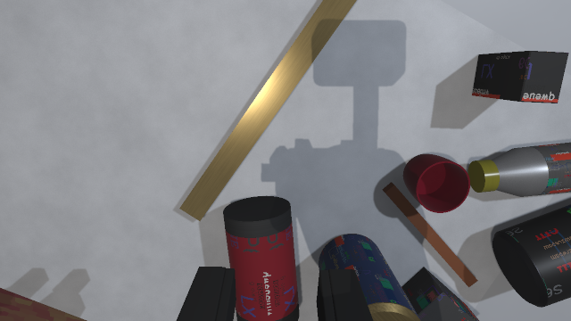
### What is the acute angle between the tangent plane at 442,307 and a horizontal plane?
Approx. 0 degrees

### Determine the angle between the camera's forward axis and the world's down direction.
Approx. 14 degrees

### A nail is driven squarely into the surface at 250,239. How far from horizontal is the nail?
Approx. 79 degrees

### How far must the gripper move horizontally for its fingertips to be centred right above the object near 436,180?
Approx. 15 cm

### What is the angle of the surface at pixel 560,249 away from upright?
Approx. 46 degrees

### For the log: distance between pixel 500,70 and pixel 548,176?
Approx. 10 cm

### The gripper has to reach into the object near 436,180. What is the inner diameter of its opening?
Approx. 4 cm

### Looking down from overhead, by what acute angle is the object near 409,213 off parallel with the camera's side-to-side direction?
Approx. 48 degrees

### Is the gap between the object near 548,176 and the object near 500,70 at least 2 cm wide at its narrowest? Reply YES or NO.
YES

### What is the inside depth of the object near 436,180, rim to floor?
Approx. 4 cm

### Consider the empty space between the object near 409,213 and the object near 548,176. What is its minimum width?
Approx. 5 cm

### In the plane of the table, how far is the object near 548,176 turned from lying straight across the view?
Approx. 6 degrees

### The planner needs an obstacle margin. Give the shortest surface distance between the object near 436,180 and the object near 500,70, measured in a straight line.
Approx. 6 cm

